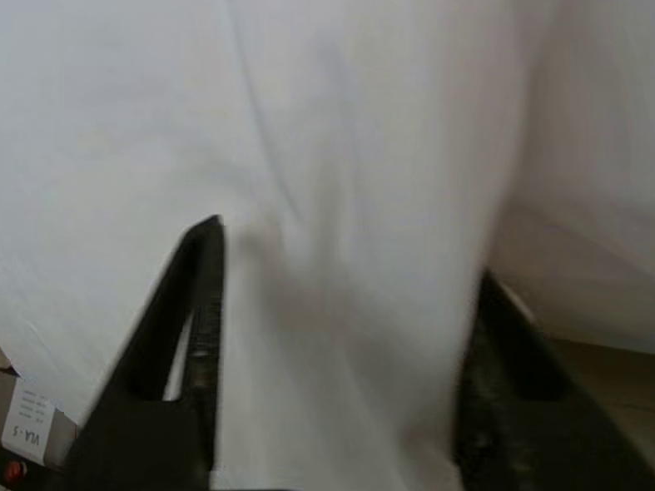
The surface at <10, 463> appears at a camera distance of 693 mm.
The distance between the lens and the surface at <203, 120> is 161 mm.
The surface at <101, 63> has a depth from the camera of 182 mm.
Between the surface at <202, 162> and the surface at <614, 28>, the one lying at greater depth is the surface at <202, 162>.
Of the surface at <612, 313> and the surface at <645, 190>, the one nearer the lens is the surface at <645, 190>.
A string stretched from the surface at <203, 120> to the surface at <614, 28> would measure 110 mm.
